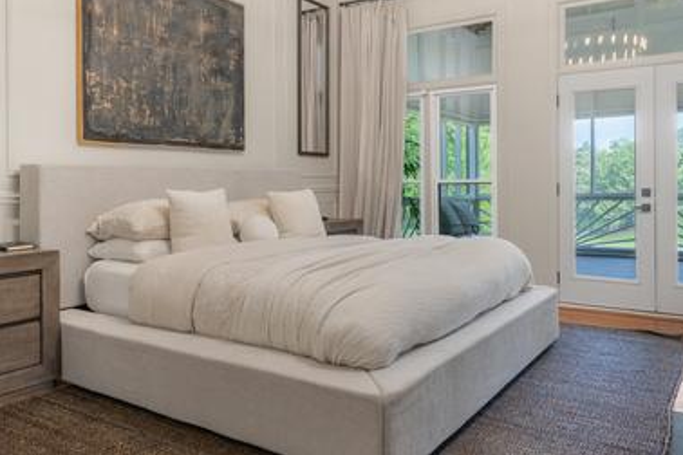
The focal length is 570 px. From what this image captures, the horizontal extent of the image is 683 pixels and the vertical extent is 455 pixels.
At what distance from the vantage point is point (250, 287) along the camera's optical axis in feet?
7.57

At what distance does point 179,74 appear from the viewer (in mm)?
4029

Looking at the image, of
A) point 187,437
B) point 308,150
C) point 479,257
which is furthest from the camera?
point 308,150

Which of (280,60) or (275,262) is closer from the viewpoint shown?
(275,262)

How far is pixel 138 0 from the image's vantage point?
12.3 ft

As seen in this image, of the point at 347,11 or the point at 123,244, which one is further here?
the point at 347,11

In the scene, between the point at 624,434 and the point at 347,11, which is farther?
the point at 347,11

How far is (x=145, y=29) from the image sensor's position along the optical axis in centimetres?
380

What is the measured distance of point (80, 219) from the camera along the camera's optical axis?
3.25m

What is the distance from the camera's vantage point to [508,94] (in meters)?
4.86

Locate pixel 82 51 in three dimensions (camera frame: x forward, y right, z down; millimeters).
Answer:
(3420, -1566, -1068)

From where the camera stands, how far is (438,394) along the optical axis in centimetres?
208

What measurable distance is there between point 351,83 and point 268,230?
246 centimetres

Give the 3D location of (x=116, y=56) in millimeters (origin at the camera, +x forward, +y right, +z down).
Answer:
(3612, -1434, -1093)

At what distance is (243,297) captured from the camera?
2.30m

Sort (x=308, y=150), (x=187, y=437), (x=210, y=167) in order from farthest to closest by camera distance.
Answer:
(x=308, y=150) > (x=210, y=167) > (x=187, y=437)

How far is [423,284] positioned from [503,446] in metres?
0.68

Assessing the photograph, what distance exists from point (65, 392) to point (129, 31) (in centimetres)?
226

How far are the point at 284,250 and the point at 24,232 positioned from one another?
1.43 meters

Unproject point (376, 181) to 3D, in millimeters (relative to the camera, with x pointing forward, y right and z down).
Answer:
(5399, 337, -442)

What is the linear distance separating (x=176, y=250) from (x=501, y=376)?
73.1 inches

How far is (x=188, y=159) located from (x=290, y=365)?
101 inches

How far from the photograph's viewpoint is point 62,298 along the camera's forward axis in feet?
10.3
